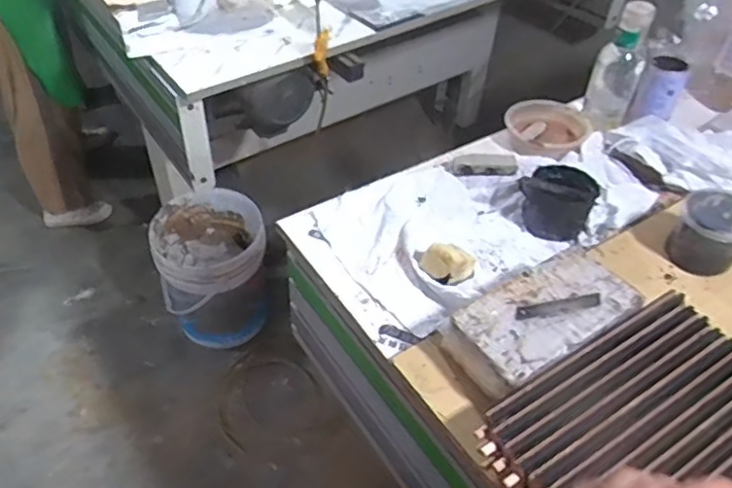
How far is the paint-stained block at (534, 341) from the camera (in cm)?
68.0
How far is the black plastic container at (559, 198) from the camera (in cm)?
84.7
